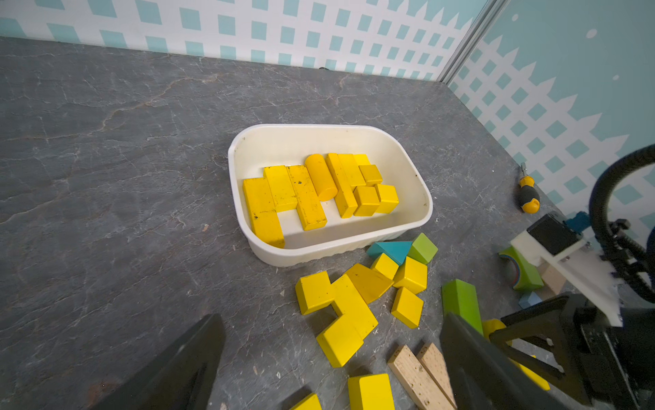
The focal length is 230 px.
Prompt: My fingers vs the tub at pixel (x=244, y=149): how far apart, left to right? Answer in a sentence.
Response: Measured sideways from the fingers, the position of the tub at pixel (x=244, y=149) is 102 millimetres left.

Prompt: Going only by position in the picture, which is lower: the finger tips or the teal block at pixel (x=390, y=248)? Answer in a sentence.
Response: In the picture, the finger tips appear lower than the teal block at pixel (x=390, y=248).

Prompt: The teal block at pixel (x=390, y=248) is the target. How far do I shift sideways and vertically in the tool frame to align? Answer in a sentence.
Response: The alignment correction needed for the teal block at pixel (x=390, y=248) in gripper coordinates is 75 millimetres right and 93 millimetres down.

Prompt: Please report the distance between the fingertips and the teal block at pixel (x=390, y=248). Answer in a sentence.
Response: The teal block at pixel (x=390, y=248) sits 205 millimetres from the gripper's fingertips.

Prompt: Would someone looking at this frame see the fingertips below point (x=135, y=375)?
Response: No.

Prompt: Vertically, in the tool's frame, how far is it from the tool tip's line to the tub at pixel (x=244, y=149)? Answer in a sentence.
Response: According to the wrist camera, the tub at pixel (x=244, y=149) sits relative to the claw's center line at 15 millimetres up.

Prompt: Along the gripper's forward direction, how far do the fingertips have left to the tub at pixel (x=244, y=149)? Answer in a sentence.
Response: The fingertips would draw even with the tub at pixel (x=244, y=149) after a forward move of 206 millimetres.

